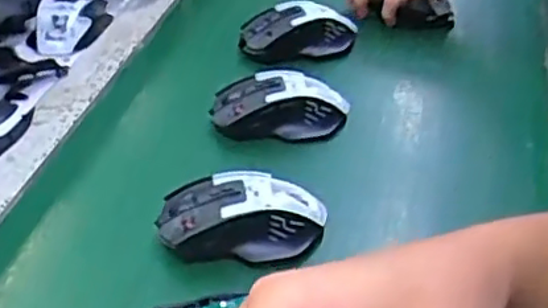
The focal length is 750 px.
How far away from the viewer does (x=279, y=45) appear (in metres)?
0.731

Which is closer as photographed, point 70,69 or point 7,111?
point 7,111

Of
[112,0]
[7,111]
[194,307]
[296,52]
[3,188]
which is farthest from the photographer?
[112,0]

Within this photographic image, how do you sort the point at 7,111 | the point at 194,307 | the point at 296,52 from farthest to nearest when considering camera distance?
1. the point at 296,52
2. the point at 7,111
3. the point at 194,307

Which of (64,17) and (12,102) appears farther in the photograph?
(64,17)

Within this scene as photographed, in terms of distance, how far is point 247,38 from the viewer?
0.747 m

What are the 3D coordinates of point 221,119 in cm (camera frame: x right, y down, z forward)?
(-4.6, -2.9, 64.4)

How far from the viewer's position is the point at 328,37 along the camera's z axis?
28.89 inches

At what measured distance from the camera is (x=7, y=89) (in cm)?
68.5

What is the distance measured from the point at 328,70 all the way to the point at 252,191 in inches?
10.11

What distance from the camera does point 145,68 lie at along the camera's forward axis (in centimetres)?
77.2

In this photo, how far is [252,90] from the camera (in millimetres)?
641

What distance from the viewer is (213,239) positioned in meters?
0.503

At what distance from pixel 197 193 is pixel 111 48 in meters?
0.310

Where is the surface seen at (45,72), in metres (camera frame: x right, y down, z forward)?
(-0.224, -0.080, 0.728)

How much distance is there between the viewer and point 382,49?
2.549 ft

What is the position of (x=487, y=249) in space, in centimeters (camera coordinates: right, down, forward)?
(8.2, 3.7, 29.2)

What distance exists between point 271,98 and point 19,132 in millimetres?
222

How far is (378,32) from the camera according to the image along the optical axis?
2.584 ft

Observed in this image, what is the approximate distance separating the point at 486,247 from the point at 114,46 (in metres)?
0.572

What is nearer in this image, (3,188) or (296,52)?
(3,188)

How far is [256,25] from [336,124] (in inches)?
6.68

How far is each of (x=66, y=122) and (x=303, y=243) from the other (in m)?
0.268
